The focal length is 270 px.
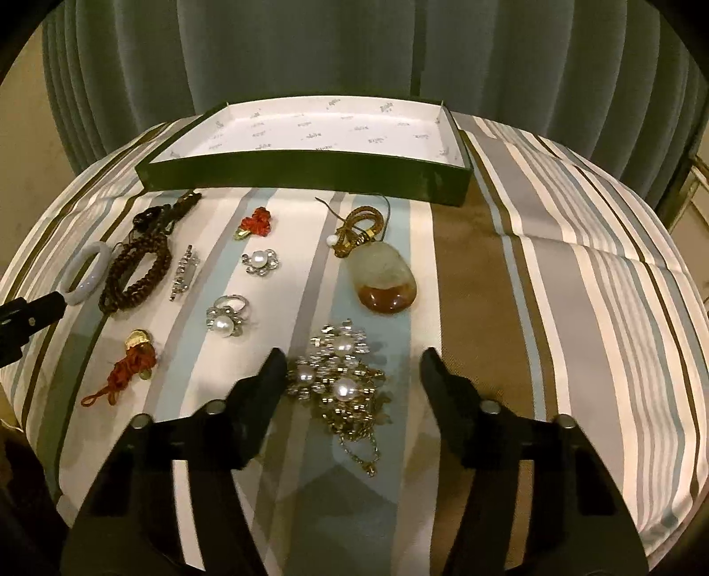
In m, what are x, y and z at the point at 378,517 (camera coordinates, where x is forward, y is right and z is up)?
(0.081, 0.009, -0.093)

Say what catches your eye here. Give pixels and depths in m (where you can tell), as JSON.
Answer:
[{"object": "gold chain", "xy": [340, 382]}, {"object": "cord", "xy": [382, 219]}, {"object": "crystal clip", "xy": [182, 273], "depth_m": 0.153}, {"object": "striped cloth", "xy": [554, 275], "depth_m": 0.156}]

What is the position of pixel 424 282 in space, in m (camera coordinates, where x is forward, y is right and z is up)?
(0.153, 0.040, 0.003)

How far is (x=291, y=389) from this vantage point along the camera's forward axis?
0.369 feet

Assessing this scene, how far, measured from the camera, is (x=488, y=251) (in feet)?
0.547

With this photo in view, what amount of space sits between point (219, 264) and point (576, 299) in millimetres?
244

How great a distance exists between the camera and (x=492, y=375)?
118mm

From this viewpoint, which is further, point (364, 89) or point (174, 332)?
point (364, 89)

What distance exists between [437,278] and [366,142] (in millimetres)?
188

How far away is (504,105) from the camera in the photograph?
568 mm

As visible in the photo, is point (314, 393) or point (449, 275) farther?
point (449, 275)

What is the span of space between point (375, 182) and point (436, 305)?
0.105m

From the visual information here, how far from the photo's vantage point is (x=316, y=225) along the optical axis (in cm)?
18.1

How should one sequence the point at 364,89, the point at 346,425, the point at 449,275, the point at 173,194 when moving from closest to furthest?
the point at 346,425 → the point at 449,275 → the point at 173,194 → the point at 364,89

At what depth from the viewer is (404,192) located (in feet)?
0.641

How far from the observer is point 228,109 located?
327mm

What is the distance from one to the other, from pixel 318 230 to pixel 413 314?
0.279 feet

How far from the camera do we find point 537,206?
208 mm
